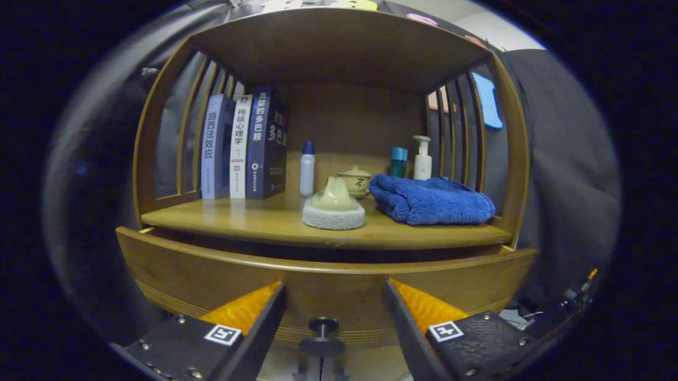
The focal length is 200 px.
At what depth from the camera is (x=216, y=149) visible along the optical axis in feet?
1.090

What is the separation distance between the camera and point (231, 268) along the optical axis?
13.1 cm

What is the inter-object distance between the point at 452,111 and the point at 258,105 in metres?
0.425

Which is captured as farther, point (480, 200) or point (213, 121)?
point (213, 121)

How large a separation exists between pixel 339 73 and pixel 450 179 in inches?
16.28

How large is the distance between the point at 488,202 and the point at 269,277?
31.9 cm

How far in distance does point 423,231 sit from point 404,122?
0.427 meters

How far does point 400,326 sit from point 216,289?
155 millimetres

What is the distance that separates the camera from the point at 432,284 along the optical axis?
14.1cm

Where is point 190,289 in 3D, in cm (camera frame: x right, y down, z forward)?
(-14.8, 10.7, 12.9)

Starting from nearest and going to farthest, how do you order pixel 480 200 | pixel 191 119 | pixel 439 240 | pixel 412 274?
1. pixel 412 274
2. pixel 439 240
3. pixel 480 200
4. pixel 191 119

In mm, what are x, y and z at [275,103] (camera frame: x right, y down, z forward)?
(-136, -225, 384)

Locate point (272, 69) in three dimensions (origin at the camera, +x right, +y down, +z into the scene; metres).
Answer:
(-0.166, -0.368, 0.400)

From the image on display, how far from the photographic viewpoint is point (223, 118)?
33.6cm

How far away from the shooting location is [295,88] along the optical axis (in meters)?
0.499

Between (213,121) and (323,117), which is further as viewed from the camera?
(323,117)

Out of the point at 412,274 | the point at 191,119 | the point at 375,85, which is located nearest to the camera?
the point at 412,274

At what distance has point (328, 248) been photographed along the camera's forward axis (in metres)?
0.184

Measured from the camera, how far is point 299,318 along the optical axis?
0.134 m

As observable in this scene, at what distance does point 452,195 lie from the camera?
0.245 m

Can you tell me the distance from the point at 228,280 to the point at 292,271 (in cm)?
6.2

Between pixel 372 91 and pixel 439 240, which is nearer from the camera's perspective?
pixel 439 240

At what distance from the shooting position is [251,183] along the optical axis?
0.363 meters
